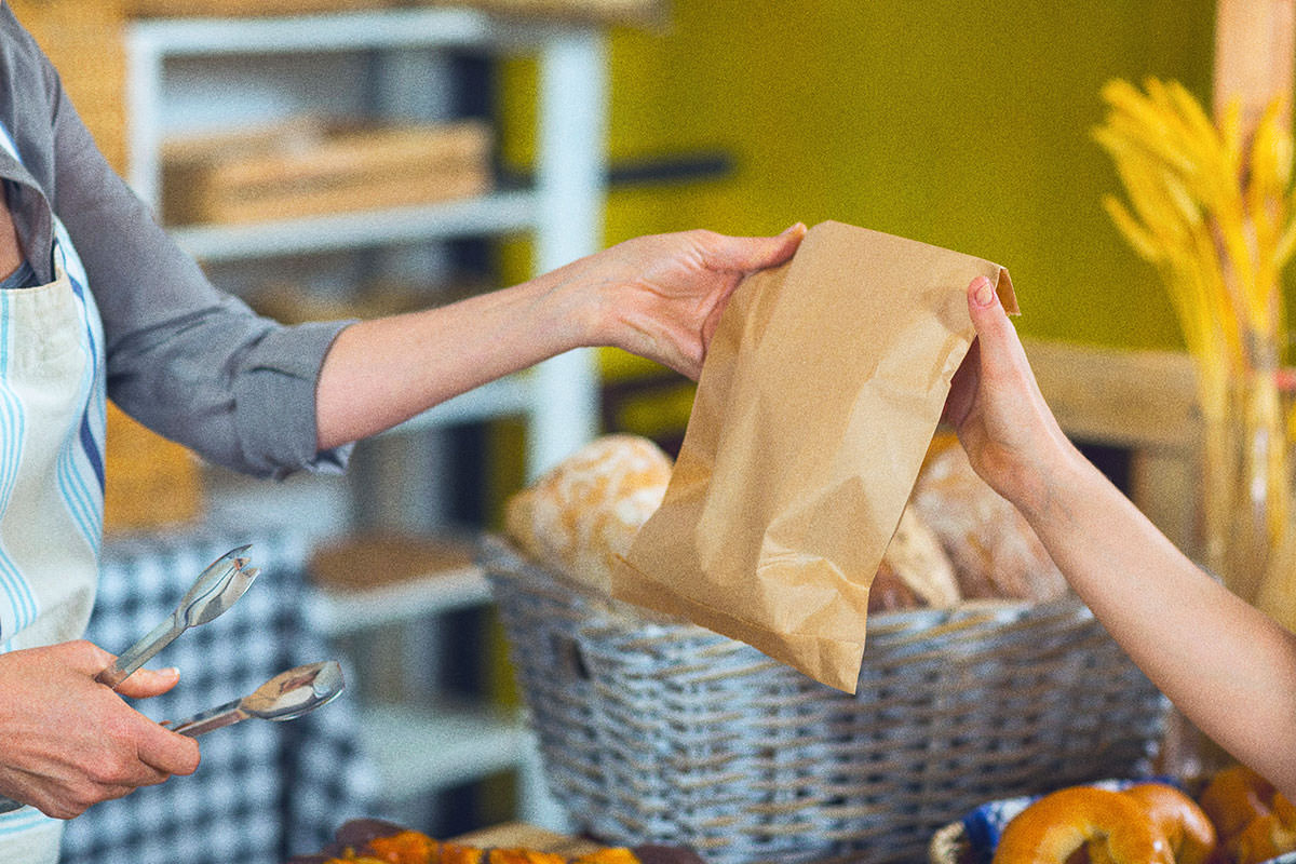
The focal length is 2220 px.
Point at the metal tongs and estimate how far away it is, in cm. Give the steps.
Location: (272, 700)
Edges: (173, 731), (341, 676)
Apparent size = √((341 - 173)² + (731 - 676)²) = 177 px
Actual size ≈ 10.0 cm
Depth = focal length · actual size / apparent size = 2220 · 10.0 / 177 = 125.4 cm
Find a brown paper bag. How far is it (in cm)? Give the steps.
Location: (808, 447)
Edges: (726, 634), (896, 238)
Apparent size = √((896 - 726)² + (634 - 238)²) = 431 px
Actual size ≈ 25.8 cm
Depth = focal length · actual size / apparent size = 2220 · 25.8 / 431 = 132.9 cm
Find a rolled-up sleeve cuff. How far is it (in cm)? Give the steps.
Location: (285, 402)
Edges: (280, 476), (291, 328)
Apparent size = √((291 - 280)² + (476 - 328)²) = 148 px
Actual size ≈ 10.5 cm
Depth = focal length · actual size / apparent size = 2220 · 10.5 / 148 = 157.5 cm
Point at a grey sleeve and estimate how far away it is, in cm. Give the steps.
Location: (183, 326)
Edges: (46, 78), (296, 467)
Apparent size = √((296 - 46)² + (467 - 78)²) = 462 px
Actual size ≈ 32.7 cm
Depth = focal length · actual size / apparent size = 2220 · 32.7 / 462 = 157.1 cm
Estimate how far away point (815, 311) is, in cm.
135.8
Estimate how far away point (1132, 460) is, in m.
2.168
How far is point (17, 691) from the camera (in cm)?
126.1
